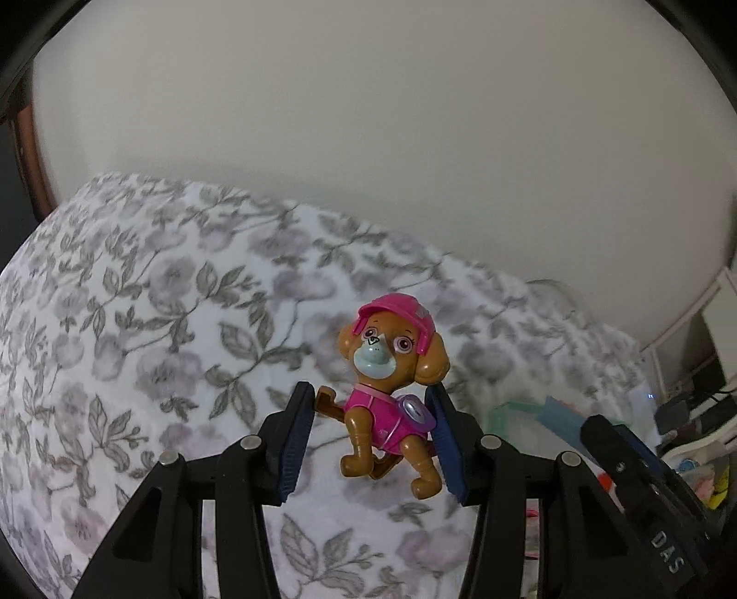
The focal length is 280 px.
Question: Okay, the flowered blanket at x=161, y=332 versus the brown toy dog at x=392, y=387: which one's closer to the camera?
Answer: The brown toy dog

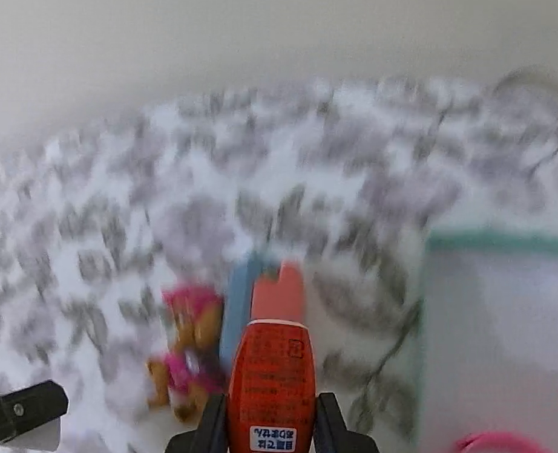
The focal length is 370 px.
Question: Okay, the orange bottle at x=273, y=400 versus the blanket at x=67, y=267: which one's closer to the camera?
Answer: The orange bottle

